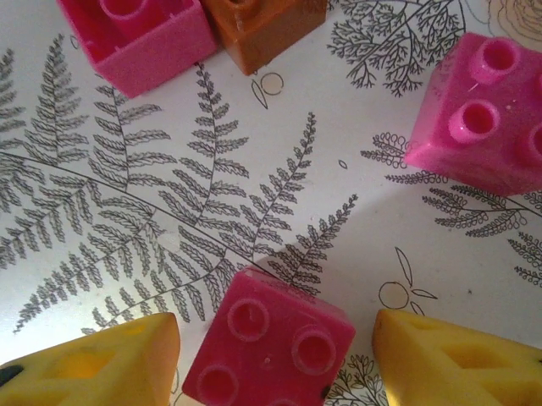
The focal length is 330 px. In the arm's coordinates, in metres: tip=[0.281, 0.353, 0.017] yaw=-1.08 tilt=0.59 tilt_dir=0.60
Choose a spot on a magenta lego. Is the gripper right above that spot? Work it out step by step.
Magenta lego: at (271, 351)
Going straight down, the gripper lands at: (277, 328)
Error right in the image ≈ -0.001 m
Error up in the image ≈ -0.002 m
Image right, in the arm's axes = (cos(yaw), sin(yaw)) = (cos(-1.08), sin(-1.08)) = (0.471, -0.882)
Image up, in the arm's axes = (-sin(yaw), cos(yaw)) = (0.882, 0.471)
Move = error right × image right + error up × image up = -0.001 × (0.471, -0.882) + (-0.002) × (0.882, 0.471) = (-0.002, 0.000) m
Target = tip + move = (0.281, 0.353) + (-0.002, 0.000) = (0.279, 0.353) m
Length of the move = √((-0.002)² + 0.000²) = 0.002 m
Lined up (within 0.02 m)? 0.002 < 0.02, so yes
